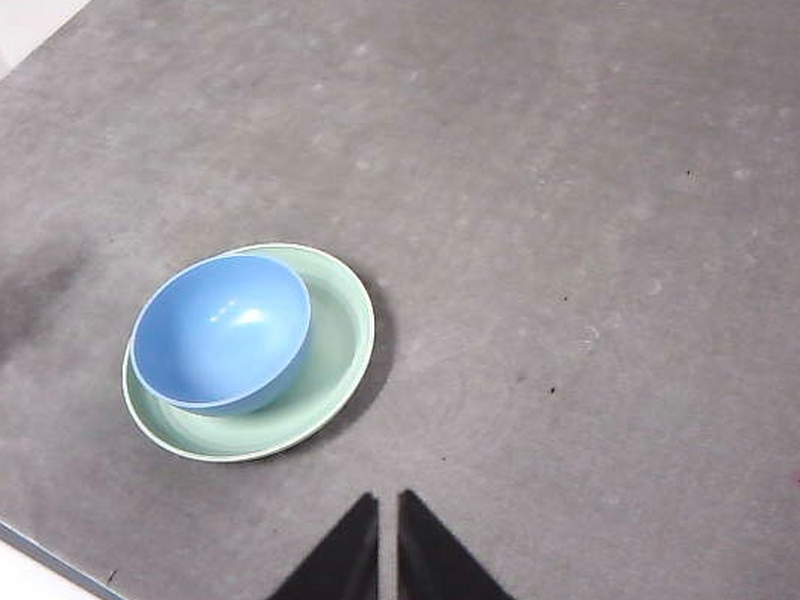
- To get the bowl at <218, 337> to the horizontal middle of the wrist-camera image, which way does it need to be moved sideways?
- Right
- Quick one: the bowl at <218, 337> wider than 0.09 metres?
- Yes
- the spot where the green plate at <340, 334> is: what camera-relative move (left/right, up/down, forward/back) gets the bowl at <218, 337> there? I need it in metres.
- 0.098 metres right; 0.002 metres up; 0.019 metres back
